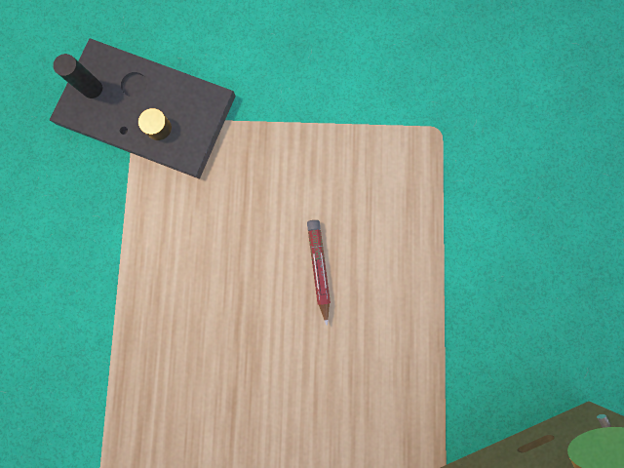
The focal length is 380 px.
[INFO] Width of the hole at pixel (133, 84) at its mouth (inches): 0.9
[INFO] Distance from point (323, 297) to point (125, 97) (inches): 9.5
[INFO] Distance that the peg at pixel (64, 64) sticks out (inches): 1.4
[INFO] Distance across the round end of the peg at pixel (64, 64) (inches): 0.7
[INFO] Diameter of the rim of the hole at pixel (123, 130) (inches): 0.3
